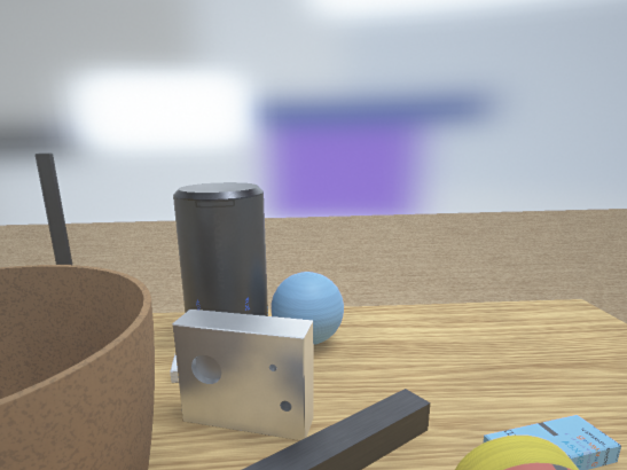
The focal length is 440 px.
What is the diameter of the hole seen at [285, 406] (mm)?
7 millimetres.
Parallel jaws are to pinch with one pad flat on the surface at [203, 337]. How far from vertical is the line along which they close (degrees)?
90°.
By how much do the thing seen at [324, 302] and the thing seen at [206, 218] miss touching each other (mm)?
4 millimetres.
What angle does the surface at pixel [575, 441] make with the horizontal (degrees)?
0°.
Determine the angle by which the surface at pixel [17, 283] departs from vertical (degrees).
2°.
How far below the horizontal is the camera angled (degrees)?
13°.
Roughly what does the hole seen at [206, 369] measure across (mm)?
18 millimetres.
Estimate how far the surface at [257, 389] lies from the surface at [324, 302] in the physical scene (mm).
102 millimetres.
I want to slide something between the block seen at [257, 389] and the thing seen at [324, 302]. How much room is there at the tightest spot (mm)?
67 millimetres.
